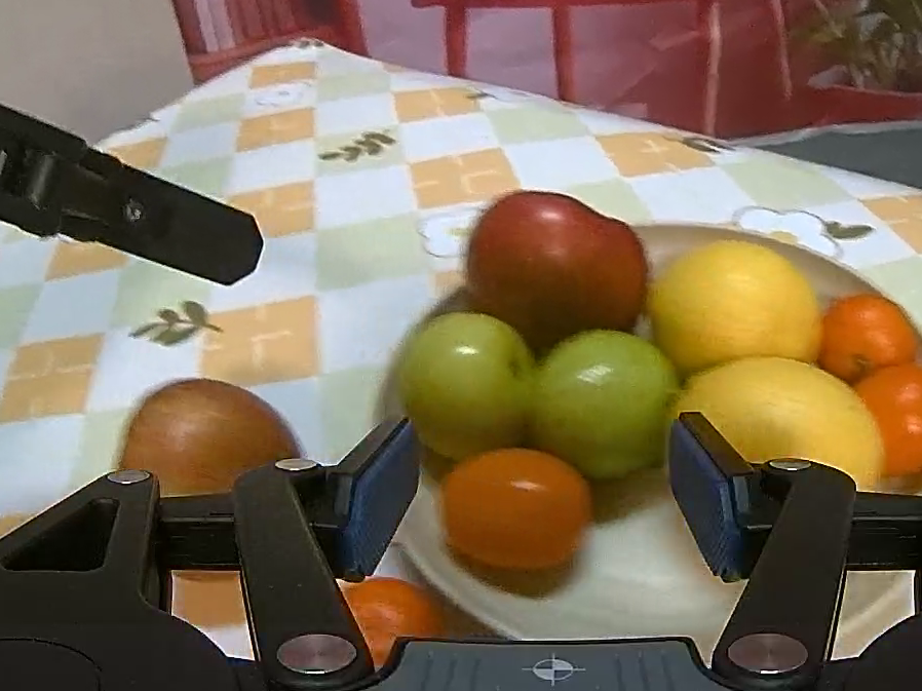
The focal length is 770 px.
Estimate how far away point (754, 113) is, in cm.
100.6
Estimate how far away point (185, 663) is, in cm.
5.2
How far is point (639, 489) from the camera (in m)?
0.244
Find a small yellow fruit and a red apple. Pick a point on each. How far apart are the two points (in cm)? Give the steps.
Small yellow fruit: at (730, 299), depth ≈ 24.0 cm
Red apple: at (559, 270), depth ≈ 26.0 cm
Offset across the image ≈ 5.5 cm
Depth offset = 26.0 − 24.0 = 2.0 cm
Straight-line distance = √(offset across the image² + depth offset²) = √(5.5² + 2.0²) = 5.9 cm
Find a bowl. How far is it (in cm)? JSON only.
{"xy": [639, 576], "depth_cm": 21.8}
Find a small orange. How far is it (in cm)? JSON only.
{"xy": [867, 331], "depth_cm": 24.5}
